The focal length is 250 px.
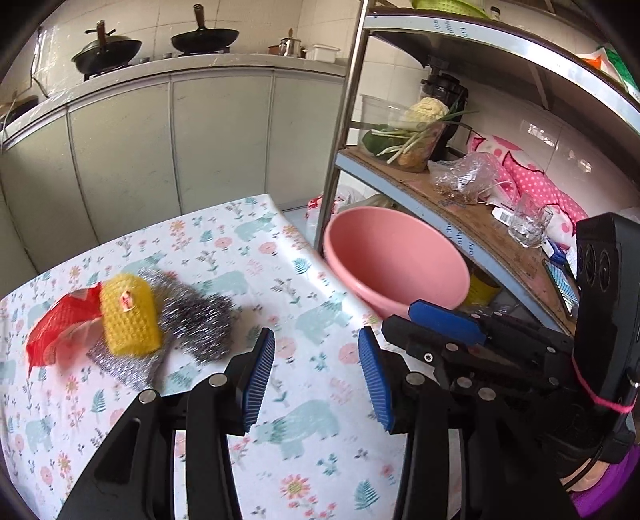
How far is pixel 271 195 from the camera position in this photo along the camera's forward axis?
1.114 m

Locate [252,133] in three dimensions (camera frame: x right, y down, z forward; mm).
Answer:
(-258, -547, 844)

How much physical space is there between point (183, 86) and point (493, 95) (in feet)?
3.246

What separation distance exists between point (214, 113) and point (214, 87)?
0.103 m

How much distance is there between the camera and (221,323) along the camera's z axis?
0.183 meters

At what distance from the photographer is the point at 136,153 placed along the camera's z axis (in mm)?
611

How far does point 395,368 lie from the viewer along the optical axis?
0.088 m

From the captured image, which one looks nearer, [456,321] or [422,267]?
[456,321]

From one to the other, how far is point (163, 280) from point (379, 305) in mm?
238

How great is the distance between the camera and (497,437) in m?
0.045

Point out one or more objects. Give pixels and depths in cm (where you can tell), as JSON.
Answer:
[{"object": "drinking glass", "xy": [527, 220]}, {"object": "steel wool scourer", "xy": [199, 320], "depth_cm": 17.8}, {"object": "red net wrapper", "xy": [55, 324]}, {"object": "pink bucket", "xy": [400, 256], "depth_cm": 44.5}, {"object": "plastic bag", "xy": [464, 176], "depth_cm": 38.5}, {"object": "yellow sponge", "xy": [128, 320], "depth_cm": 16.1}]

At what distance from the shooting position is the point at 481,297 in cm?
59.7

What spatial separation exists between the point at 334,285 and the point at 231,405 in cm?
20.4

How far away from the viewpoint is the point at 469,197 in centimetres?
42.4

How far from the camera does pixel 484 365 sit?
0.290 feet

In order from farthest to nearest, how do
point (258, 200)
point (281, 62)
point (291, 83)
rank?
1. point (291, 83)
2. point (281, 62)
3. point (258, 200)

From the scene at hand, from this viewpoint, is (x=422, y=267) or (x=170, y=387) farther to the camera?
(x=422, y=267)

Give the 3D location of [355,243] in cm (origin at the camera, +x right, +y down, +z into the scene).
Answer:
(6.5, -4.9, 42.2)
